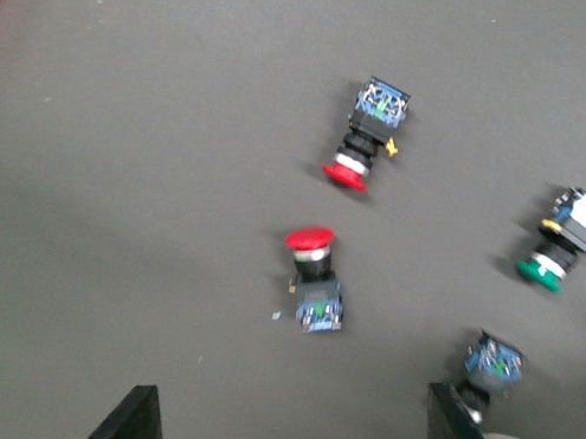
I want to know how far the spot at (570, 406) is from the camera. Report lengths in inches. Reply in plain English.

From where the picture was taken, the spot at (570, 406) is about 14.8 in away.

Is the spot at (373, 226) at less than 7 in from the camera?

Nope

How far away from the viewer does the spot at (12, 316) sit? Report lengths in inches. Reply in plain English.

From the lens, the spot at (12, 316) is about 16.3 in away.

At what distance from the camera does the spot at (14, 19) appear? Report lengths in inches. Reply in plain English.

Measured from the camera, the spot at (14, 19) is 14.8 in away.

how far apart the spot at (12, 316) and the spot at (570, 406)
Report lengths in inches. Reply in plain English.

The estimated distance from the spot at (570, 406) to the spot at (12, 316) is 19.5 in.

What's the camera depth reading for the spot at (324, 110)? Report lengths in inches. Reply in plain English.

Looking through the camera, the spot at (324, 110) is about 14.3 in away.

